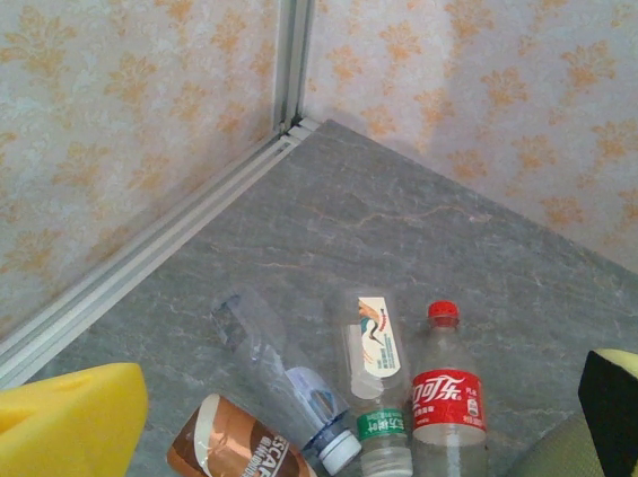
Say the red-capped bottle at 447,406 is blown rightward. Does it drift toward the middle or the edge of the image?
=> the edge
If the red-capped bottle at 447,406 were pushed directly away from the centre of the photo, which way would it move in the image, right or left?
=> right
